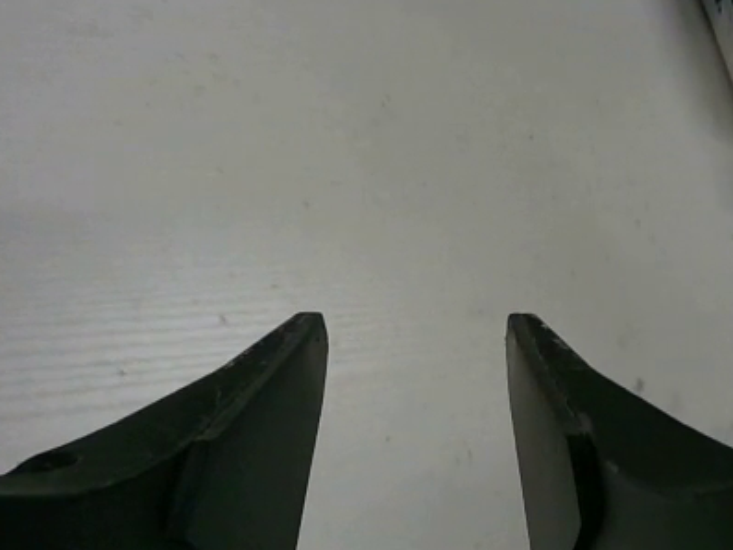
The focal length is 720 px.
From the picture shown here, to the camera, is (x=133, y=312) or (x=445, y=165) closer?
(x=133, y=312)

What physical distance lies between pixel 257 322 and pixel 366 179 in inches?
3.67

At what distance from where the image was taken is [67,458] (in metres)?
0.081

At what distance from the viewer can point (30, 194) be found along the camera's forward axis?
10.85 inches

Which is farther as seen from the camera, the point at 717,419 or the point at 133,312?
the point at 717,419

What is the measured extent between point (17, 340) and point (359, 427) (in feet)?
0.442

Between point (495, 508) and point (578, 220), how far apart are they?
0.178 metres

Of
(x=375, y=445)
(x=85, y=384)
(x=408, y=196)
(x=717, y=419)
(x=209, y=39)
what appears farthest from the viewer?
(x=717, y=419)

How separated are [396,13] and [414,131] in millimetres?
74

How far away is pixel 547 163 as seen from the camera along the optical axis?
0.421 m

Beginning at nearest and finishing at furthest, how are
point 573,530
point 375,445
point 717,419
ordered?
point 573,530 < point 375,445 < point 717,419

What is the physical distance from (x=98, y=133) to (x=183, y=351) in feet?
0.306

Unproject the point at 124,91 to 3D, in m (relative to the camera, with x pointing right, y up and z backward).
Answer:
(-0.099, 0.076, -0.305)

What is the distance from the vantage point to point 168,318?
0.286 metres

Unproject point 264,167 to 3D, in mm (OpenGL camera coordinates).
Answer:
(-45, 49, -327)

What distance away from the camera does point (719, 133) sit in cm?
53.1

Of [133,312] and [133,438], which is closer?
[133,438]

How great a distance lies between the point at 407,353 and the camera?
1.096ft

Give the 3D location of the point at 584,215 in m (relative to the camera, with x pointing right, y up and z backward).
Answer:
(0.132, 0.036, -0.424)

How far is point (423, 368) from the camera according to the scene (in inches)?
13.21

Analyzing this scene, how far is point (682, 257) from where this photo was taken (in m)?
0.460

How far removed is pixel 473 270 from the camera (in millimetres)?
368

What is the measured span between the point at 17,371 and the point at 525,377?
19.9cm
